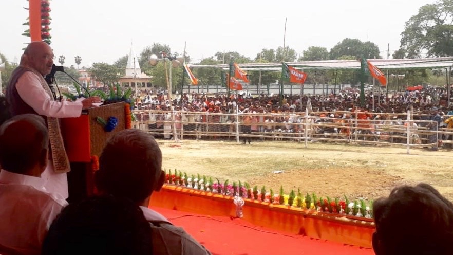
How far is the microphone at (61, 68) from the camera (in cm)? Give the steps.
Edge pixels: (45, 79), (87, 89)
Actual size across the view ≈ 29.1 cm
Size in pixels = sqrt((87 - 45)^2 + (89 - 79)^2) = 43 px
Focal length ≈ 420 px
Distance from the camera = focal length * actual size / size in pixels = 420 * 29.1 / 43 = 284.2 cm
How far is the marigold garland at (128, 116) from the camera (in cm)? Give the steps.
Edge pixels: (127, 103), (128, 128)
Actual size across the view ≈ 17.9 cm
Size in pixels = sqrt((128 - 127)^2 + (128 - 103)^2) = 25 px
Distance from the camera = focal length * actual size / size in pixels = 420 * 17.9 / 25 = 300.7 cm
